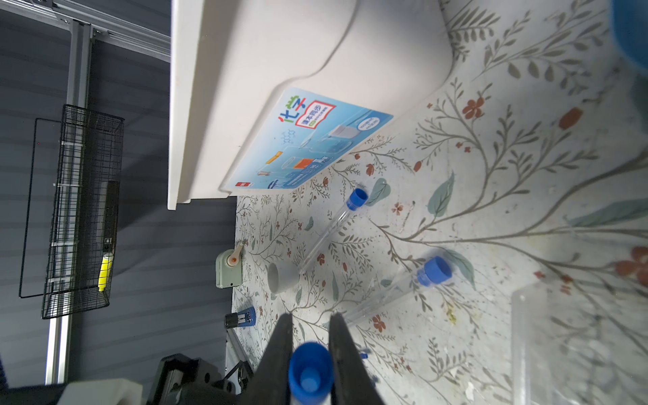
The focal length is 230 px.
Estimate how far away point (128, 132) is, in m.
0.592
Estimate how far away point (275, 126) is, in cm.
16.9
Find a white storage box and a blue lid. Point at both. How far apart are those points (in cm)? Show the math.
White storage box: pixel (293, 78), depth ≈ 12.7 cm
Blue lid: pixel (435, 272), depth ≈ 15.5 cm
Difference in the image plane ≈ 14.5 cm
Depth difference = 15.5 - 12.7 = 2.8 cm
Total distance = sqrt(difference in the image plane^2 + depth difference^2) = sqrt(14.5^2 + 2.8^2) = 14.8 cm
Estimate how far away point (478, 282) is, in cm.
14.5
